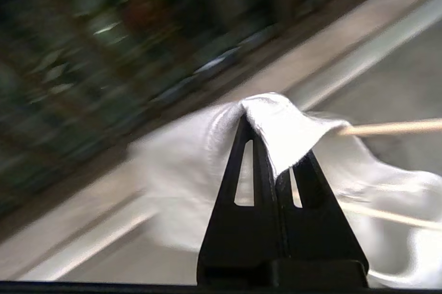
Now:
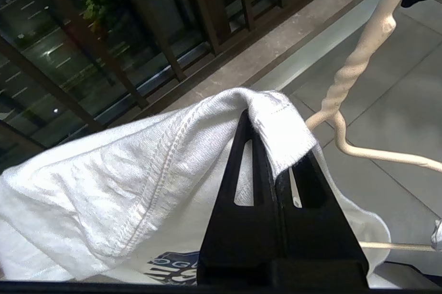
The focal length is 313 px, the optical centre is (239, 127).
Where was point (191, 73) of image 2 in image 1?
[256, 59]
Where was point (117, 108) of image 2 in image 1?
[178, 91]
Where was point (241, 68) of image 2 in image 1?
[309, 56]
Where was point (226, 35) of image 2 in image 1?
[295, 18]
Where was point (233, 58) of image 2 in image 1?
[300, 45]
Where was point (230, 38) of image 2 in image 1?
[301, 22]
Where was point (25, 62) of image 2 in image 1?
[90, 40]
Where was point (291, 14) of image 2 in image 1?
out of view
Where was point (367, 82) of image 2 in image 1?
out of view
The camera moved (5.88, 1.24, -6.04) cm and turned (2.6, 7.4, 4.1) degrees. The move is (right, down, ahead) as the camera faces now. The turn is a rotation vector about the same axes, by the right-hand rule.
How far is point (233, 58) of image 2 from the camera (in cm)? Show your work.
Match in image 1: (300, 45)
Lens distortion: small
With the camera's turn undone = (300, 45) rotated by (-2.6, -7.4, -4.1) degrees = (253, 59)
Parallax in x = 253 - 233 = 20 px
Pixels from centre = 253 - 239 = 14 px
Depth = (focal length * move right - pixels from centre * move ahead) / parallax = (313 * 5.88 - 14 * (-6.04)) / 20 = (1840.44 - (-84.56)) / 20 = 1925 / 20 = 96.2 cm
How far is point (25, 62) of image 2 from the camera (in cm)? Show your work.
Match in image 1: (90, 40)
Lens distortion: small
With the camera's turn undone = (90, 40) rotated by (-2.6, -7.4, -4.1) degrees = (33, 62)
Parallax in x = 33 - 25 = 8 px, too small to triangulate
Estimated depth: about 62.6 cm
